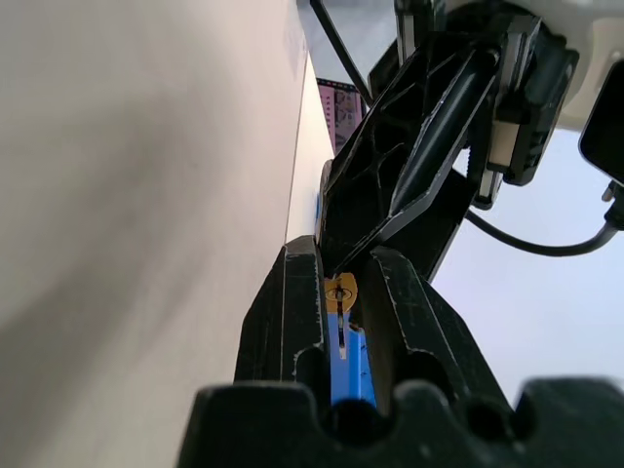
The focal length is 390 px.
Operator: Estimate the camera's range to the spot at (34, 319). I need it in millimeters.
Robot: Roughly 97 mm from the viewpoint.
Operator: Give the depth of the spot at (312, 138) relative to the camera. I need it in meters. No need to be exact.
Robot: The camera is 0.50 m from the spot at (312, 138).
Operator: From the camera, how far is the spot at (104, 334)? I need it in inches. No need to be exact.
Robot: About 5 in from the camera.
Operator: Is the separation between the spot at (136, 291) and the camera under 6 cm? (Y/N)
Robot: N
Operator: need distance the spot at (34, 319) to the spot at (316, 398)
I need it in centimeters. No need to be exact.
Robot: 8 cm
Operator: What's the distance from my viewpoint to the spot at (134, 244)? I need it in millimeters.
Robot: 136 mm or so.
